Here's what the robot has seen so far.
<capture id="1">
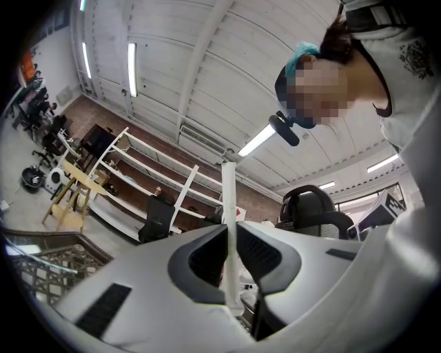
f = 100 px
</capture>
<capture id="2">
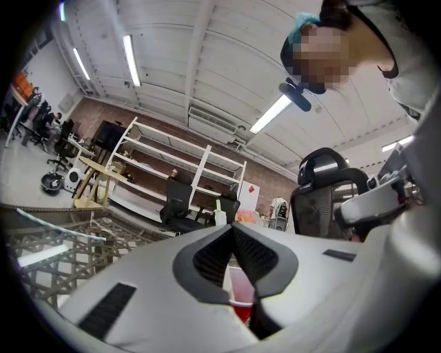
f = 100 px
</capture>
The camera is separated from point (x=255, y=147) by 2.99 meters.
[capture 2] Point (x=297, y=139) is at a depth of 2.20 meters.
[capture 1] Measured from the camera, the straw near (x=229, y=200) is 0.11 meters away.
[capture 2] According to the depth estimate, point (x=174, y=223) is 1.00 meters from the camera.
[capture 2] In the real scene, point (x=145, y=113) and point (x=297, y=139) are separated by 4.08 meters, point to point.
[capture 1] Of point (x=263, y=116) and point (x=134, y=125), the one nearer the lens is point (x=263, y=116).
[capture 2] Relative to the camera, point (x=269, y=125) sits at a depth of 1.78 meters.
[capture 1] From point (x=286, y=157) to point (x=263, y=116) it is 1.16 meters.
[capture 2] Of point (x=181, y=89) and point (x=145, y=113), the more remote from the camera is point (x=145, y=113).
